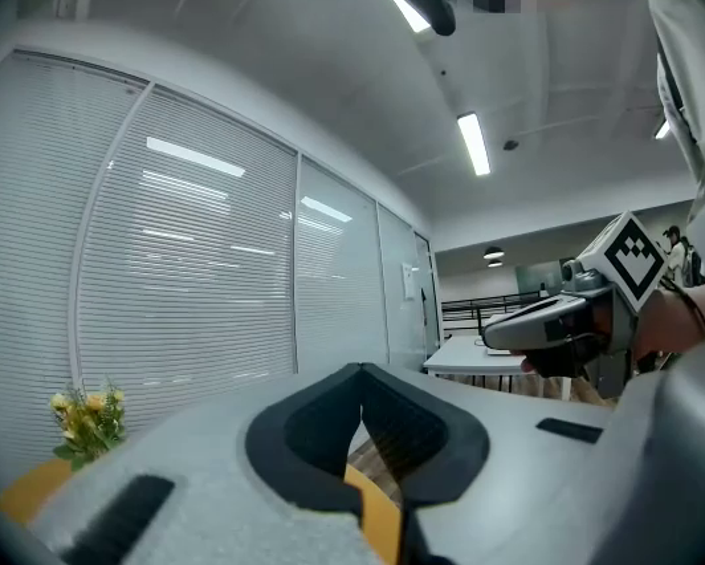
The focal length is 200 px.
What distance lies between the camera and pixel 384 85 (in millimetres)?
1615

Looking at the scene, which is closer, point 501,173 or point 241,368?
point 241,368

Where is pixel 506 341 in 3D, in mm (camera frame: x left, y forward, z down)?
(-151, 165, 61)

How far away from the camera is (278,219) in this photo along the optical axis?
1157mm

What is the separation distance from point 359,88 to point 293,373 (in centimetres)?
277.7

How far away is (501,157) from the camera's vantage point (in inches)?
102.33

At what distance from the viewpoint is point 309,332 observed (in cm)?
125.5

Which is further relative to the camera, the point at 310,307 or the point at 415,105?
the point at 415,105

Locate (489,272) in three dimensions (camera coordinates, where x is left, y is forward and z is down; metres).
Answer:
(-5.140, 6.614, -0.314)

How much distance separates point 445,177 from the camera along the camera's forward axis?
3.12 meters

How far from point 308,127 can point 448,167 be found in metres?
2.59

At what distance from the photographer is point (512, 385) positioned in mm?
1919

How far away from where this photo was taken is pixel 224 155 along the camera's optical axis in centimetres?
88.1

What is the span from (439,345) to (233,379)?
134.71 inches

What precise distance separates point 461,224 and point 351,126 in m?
2.71

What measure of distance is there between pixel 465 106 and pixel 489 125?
1.911ft

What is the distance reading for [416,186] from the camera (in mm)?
3386

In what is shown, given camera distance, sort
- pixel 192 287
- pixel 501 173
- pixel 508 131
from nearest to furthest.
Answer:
1. pixel 192 287
2. pixel 508 131
3. pixel 501 173

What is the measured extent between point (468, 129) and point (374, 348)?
7.636 ft

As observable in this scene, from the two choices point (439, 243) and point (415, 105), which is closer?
point (415, 105)

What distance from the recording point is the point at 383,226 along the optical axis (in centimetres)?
218.7

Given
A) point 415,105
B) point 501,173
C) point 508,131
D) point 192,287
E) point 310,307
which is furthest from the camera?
point 501,173

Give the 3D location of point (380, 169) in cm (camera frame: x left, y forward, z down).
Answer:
(-36.5, 233.9, -146.6)
